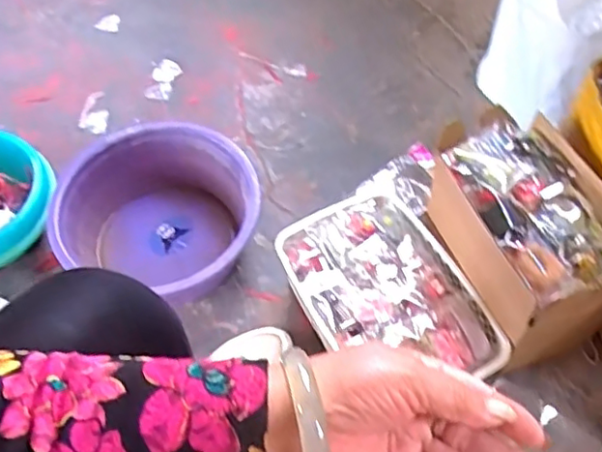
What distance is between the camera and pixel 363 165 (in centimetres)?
106.5

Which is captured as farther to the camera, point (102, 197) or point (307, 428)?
point (102, 197)

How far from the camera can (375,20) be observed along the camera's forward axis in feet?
3.79

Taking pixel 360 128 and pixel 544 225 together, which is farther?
pixel 360 128

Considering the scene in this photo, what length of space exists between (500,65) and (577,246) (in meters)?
0.47

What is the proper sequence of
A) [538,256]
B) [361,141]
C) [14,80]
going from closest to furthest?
[538,256] → [361,141] → [14,80]

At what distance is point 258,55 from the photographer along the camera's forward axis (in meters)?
1.16

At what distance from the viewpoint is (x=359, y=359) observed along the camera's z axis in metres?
0.31

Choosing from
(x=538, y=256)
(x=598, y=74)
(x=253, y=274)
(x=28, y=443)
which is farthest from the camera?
(x=253, y=274)

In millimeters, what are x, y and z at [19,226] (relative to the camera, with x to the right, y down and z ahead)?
(-400, 1, 872)

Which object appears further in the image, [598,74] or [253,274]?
[253,274]

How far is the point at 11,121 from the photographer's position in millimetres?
1128

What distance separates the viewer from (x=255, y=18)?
1181mm

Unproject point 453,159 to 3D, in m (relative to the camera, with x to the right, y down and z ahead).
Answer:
(0.186, -0.080, 0.787)

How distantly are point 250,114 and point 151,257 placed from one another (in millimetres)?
341

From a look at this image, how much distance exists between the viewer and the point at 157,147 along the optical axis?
3.146ft

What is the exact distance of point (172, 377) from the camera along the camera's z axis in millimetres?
299

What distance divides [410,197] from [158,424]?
75.6cm

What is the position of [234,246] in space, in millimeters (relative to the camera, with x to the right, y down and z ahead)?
(-89, 28, 819)

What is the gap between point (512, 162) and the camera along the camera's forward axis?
0.76 metres

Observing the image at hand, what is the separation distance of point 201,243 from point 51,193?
0.23 metres

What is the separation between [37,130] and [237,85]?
363 millimetres

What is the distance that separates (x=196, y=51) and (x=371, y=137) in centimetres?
37.0
